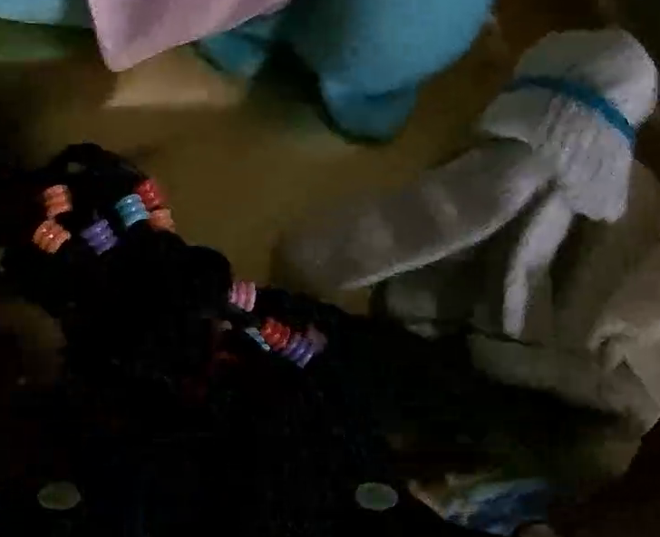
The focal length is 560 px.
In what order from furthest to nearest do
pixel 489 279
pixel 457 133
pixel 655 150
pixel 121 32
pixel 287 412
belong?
1. pixel 655 150
2. pixel 457 133
3. pixel 489 279
4. pixel 121 32
5. pixel 287 412

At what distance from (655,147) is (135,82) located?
0.718ft

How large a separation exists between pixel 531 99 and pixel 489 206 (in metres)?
0.034

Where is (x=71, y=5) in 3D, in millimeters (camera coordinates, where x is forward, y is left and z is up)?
(131, 70, 74)

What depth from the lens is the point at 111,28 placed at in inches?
5.05

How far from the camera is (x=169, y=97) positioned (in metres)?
0.153

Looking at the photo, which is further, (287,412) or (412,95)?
(412,95)

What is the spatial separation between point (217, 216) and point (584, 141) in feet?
0.343

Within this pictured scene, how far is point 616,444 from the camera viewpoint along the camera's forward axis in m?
0.155

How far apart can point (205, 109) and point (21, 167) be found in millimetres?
57

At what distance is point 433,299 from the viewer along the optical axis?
15.6cm

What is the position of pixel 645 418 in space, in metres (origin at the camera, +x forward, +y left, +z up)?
(0.146, -0.098, -0.045)

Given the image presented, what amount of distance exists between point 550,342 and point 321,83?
101 millimetres

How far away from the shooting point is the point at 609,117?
0.455ft

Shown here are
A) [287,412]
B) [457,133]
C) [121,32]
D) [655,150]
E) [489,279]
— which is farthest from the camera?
[655,150]

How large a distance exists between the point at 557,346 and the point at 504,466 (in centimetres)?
3.7

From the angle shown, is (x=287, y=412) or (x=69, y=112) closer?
(x=287, y=412)

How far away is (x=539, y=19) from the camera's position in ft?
0.688

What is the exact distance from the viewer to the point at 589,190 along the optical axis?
142 millimetres

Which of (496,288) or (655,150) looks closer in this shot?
(496,288)

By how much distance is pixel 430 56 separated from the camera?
14.5 centimetres

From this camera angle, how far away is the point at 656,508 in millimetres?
163

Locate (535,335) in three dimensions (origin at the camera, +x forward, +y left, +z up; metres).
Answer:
(0.152, -0.059, -0.019)
